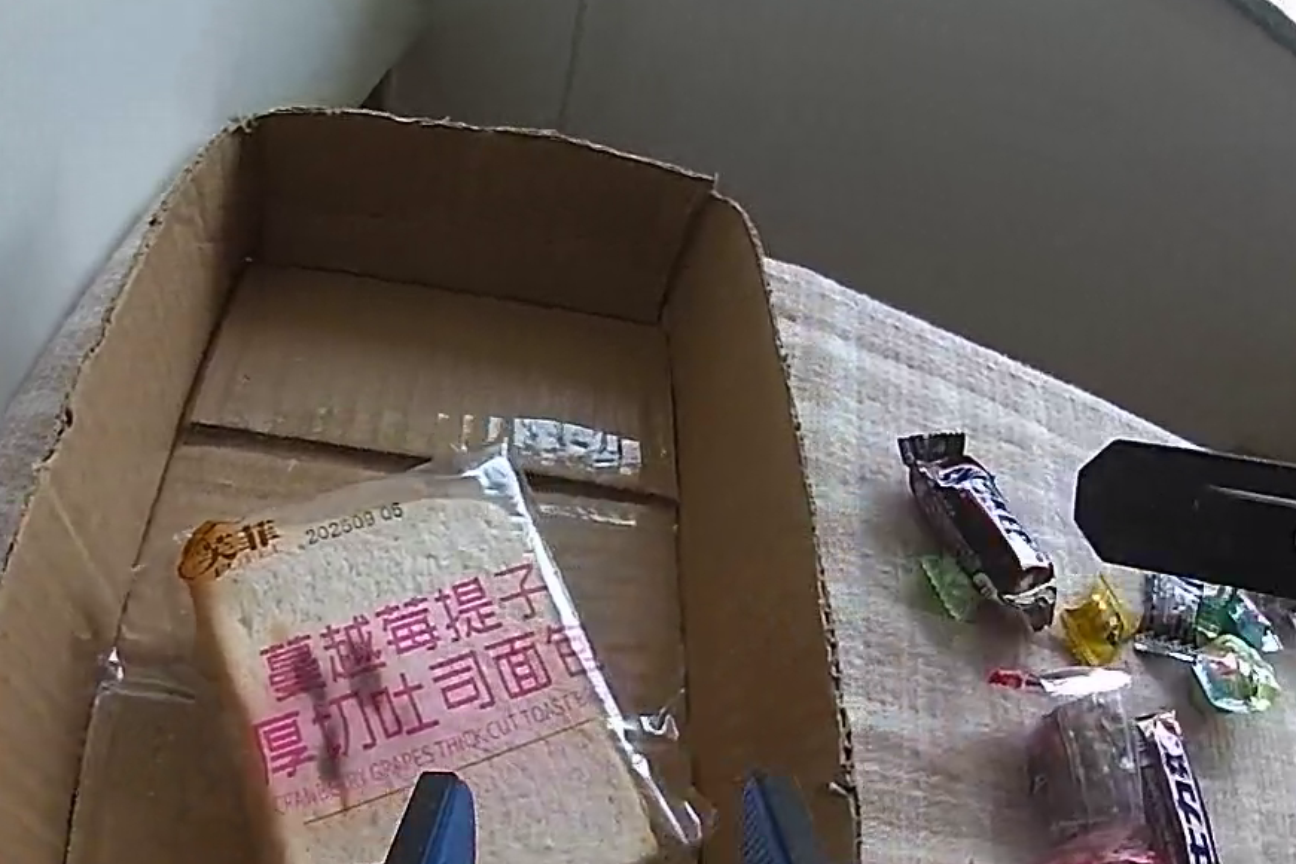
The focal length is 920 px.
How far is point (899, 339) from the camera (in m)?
0.368
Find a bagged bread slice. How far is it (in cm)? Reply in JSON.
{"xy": [389, 631], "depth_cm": 18.6}
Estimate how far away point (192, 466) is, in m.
0.245
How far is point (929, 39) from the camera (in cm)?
59.5
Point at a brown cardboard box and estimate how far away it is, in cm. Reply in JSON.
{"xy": [347, 296], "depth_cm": 29.3}
